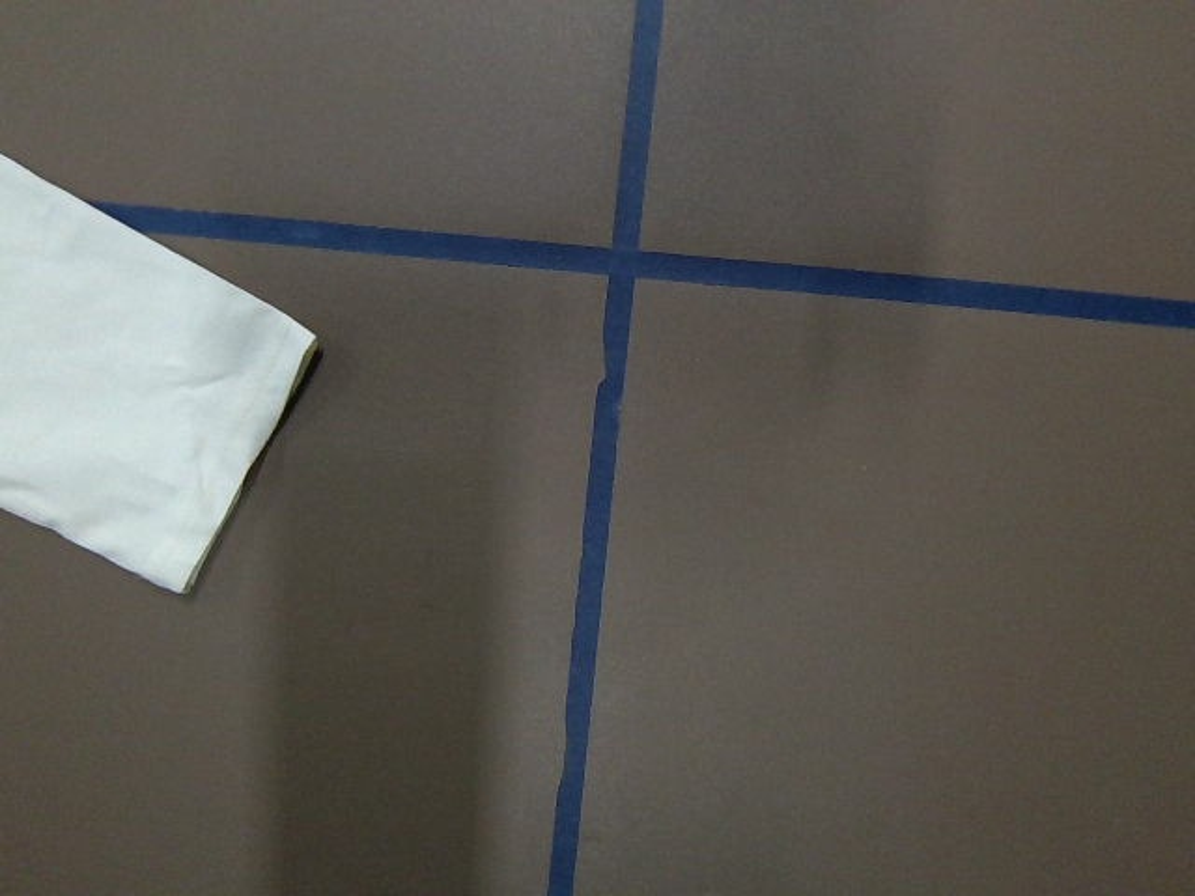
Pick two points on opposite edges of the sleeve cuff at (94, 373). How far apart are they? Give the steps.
Real size ≈ 12.0 cm
Opposite edges: (19, 516), (162, 247)
Apparent size = √((162 − 19)² + (516 − 247)²) = 305 px
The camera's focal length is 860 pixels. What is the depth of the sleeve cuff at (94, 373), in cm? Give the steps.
Depth = focal length × real size / apparent size = 860 × 12.0 / 305 = 33.8 cm
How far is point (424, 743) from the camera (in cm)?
34.0
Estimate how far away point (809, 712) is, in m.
0.333
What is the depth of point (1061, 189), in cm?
31.5
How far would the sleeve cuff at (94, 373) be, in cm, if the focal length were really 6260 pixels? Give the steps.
Depth = focal length × real size / apparent size = 6260 × 12.0 / 305 = 246.3 cm
